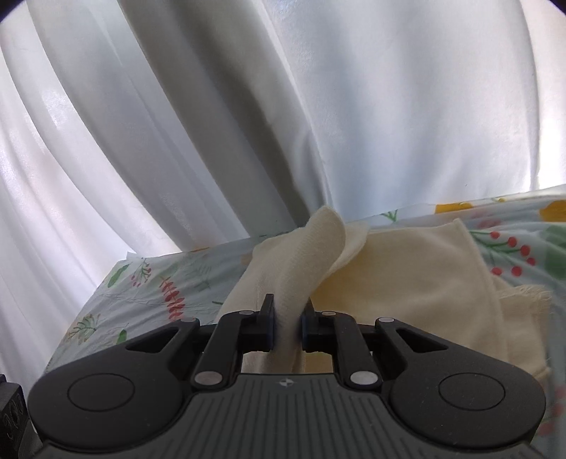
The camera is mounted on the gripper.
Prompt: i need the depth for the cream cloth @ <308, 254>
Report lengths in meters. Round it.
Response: approximately 0.13 m

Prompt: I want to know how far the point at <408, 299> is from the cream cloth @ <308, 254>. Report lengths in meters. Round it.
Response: approximately 0.15 m

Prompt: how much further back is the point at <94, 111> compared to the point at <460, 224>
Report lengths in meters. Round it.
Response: approximately 0.05 m

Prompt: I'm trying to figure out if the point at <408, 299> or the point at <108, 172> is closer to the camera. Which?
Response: the point at <408, 299>

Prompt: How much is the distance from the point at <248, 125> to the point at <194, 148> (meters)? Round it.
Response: approximately 0.11 m

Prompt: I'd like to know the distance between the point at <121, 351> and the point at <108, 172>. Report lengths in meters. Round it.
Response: approximately 0.55 m

